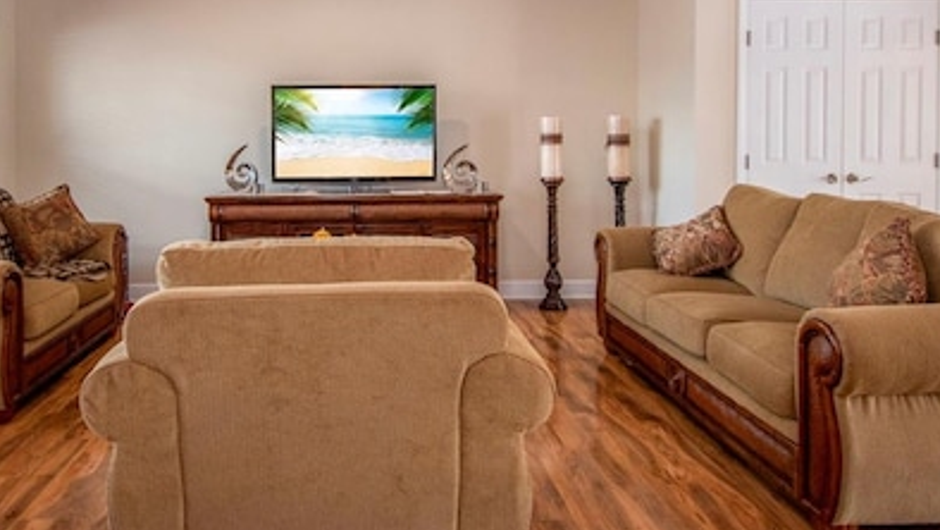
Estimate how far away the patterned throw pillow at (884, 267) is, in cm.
264.3
